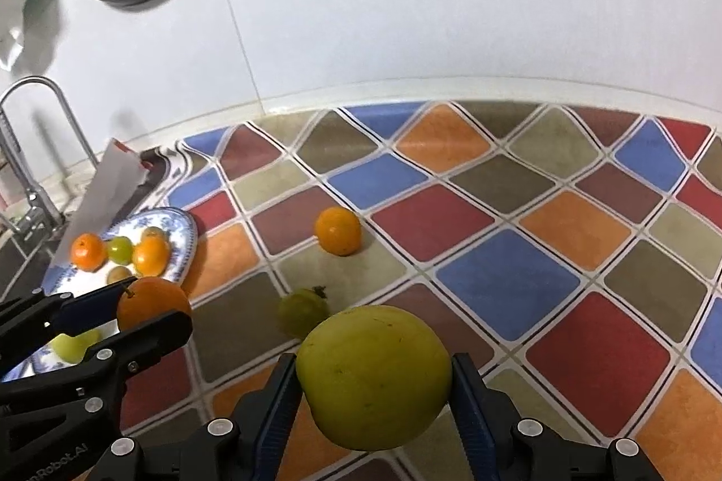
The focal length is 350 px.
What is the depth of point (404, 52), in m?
0.294
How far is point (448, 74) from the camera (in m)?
0.303
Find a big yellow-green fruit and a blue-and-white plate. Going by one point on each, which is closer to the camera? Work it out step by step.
Big yellow-green fruit: pixel (374, 371), depth ≈ 9.2 cm
Blue-and-white plate: pixel (172, 220), depth ≈ 29.8 cm
Compare the depths: 9.2 < 29.8
Closer: big yellow-green fruit
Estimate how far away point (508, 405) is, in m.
0.082
